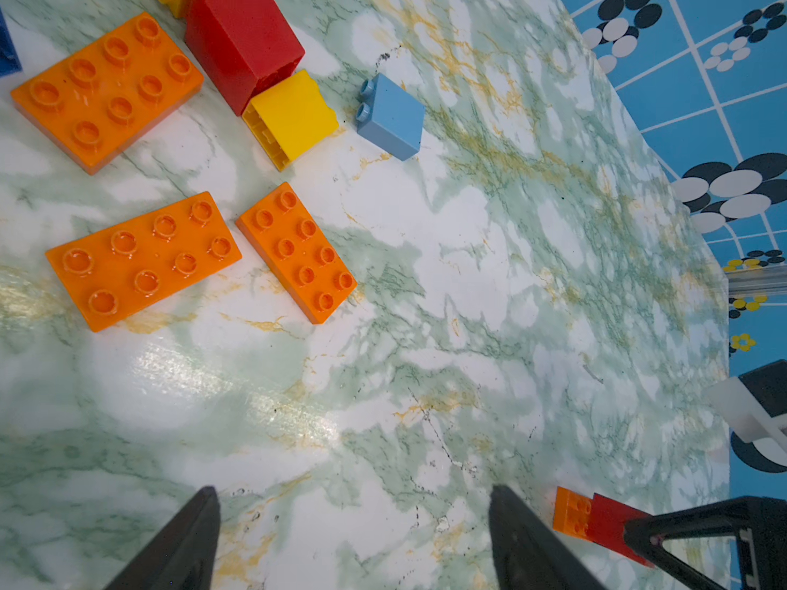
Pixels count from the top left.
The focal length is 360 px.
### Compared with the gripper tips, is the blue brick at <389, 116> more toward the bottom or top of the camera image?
The blue brick at <389, 116> is nearer the top of the camera image than the gripper tips.

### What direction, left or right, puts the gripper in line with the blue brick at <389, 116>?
Pretty sure it's right.

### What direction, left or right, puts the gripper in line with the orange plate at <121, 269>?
Pretty sure it's left.

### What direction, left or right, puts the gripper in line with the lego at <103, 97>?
Pretty sure it's left.

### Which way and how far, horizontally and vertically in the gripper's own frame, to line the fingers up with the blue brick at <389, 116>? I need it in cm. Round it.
You'd move 3cm right and 8cm up.

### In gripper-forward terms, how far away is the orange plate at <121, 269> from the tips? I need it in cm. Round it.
That'd be 7cm.

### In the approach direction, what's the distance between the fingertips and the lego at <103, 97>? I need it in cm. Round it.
That'd be 10cm.

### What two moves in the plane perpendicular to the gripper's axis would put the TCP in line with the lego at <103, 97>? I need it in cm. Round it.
Shift 10cm left and 9cm up.

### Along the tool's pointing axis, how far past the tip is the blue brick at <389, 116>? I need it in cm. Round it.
18cm forward.

